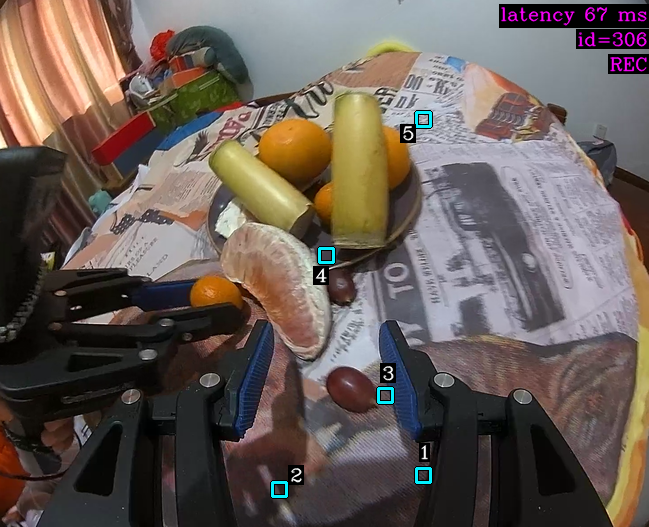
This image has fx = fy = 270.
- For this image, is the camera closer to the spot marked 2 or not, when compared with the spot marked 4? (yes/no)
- Yes.
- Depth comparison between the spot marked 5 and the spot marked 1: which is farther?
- The spot marked 5.
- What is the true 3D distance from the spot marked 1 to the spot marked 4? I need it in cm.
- Roughly 15.3 cm.
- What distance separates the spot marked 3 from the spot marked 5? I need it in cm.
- Roughly 37.9 cm.
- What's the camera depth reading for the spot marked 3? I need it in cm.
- Roughly 12.7 cm.
